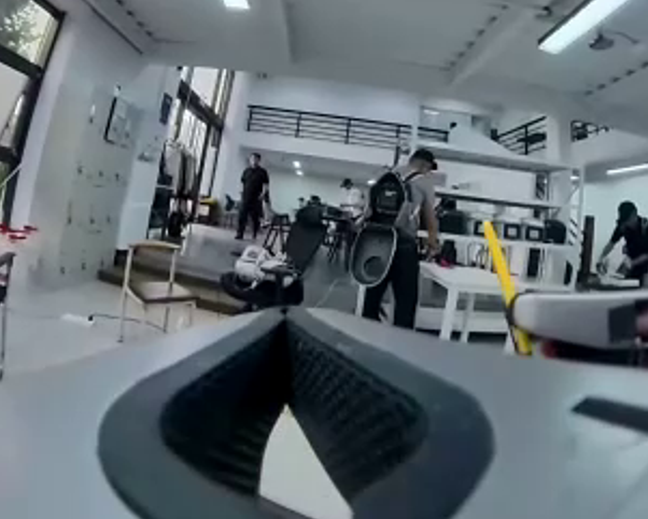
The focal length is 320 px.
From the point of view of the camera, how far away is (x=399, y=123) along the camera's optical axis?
4288 mm

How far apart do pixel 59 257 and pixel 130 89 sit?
2149mm

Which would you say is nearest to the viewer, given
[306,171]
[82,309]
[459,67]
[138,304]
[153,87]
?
[82,309]

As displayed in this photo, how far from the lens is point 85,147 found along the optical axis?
2.23 meters

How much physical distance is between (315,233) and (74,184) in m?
2.09

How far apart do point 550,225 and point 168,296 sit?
365.7cm

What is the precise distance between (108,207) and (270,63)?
2.38 m

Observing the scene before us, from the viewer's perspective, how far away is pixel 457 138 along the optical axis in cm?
441.6

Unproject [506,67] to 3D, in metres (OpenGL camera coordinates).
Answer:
(2.127, 1.950, -3.005)

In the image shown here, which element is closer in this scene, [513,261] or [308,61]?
[308,61]

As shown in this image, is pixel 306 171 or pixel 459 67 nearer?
pixel 459 67

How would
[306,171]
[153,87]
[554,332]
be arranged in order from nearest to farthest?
[554,332]
[153,87]
[306,171]

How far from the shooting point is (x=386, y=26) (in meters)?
2.54

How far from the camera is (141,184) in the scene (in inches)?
128.67

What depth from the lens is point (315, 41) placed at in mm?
2947

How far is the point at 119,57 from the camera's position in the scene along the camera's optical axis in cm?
265.5

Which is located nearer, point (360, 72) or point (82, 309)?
point (82, 309)

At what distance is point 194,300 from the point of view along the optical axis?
6.962 feet

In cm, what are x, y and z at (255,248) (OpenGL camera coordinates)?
(-50.0, 6.7, -238.8)

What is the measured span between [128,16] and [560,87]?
17.074ft

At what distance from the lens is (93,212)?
2.60 metres

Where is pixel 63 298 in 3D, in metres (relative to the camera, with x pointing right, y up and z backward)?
(-2.093, -0.462, -2.275)

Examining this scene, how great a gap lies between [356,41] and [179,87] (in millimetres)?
2538
